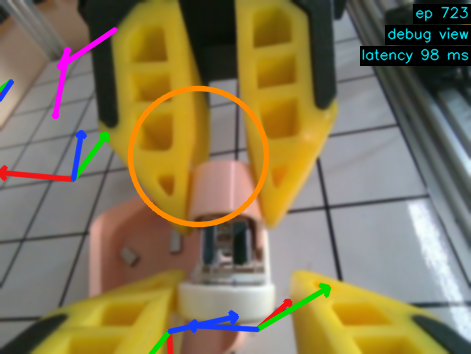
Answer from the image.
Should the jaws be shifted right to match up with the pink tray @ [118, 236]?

no

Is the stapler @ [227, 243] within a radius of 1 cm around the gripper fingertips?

no

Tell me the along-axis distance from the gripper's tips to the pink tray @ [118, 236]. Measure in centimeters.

20.8

